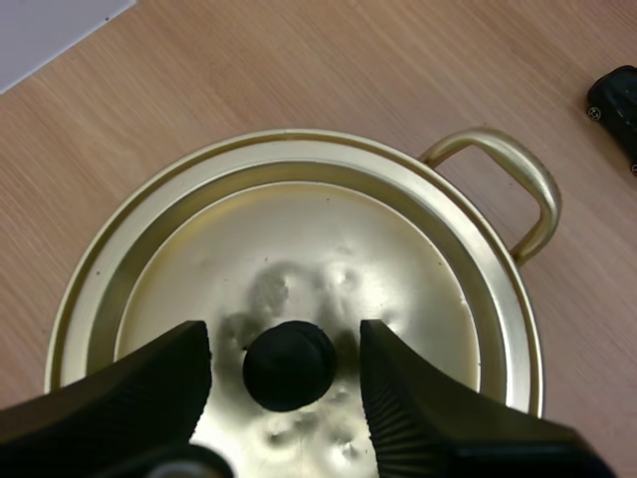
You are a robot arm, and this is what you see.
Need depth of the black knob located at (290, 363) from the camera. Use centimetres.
11.3

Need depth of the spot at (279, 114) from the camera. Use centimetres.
23.2

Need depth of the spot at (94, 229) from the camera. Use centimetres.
21.8

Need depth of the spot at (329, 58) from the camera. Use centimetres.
24.0

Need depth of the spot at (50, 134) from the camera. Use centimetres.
23.0

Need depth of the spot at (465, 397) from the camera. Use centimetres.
7.2

